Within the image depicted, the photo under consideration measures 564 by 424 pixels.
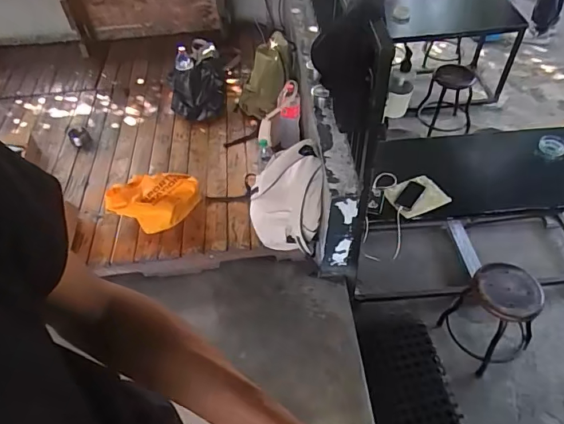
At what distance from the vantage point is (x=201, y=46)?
251.9 cm

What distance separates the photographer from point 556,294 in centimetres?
208.9

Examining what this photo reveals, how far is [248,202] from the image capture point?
1.840m

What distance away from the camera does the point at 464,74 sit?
2.653 meters

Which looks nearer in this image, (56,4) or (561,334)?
(561,334)

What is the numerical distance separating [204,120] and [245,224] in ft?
2.243

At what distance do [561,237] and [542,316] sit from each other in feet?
1.966

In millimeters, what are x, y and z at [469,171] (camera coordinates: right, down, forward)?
(860, -185, 2016)

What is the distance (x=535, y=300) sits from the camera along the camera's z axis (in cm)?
166.6

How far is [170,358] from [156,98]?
218.4cm

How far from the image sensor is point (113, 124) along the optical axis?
2.224 metres

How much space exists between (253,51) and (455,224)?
4.646 feet

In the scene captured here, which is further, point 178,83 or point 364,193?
point 178,83

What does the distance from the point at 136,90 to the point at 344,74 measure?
149.8 cm

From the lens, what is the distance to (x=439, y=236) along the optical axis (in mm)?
2314

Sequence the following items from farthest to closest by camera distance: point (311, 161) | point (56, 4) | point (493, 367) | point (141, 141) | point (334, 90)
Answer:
1. point (56, 4)
2. point (141, 141)
3. point (493, 367)
4. point (311, 161)
5. point (334, 90)

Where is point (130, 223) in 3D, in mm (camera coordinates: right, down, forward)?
(-616, 47, 1828)

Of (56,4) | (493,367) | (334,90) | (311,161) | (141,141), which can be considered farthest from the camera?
(56,4)

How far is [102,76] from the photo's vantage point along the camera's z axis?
8.008 ft

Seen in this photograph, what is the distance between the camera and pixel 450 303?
6.737 ft

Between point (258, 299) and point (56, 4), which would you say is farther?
point (56, 4)

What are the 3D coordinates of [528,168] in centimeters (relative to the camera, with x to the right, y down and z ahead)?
(107.5, -19.1, 191.5)

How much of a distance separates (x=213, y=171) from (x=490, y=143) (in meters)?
1.261
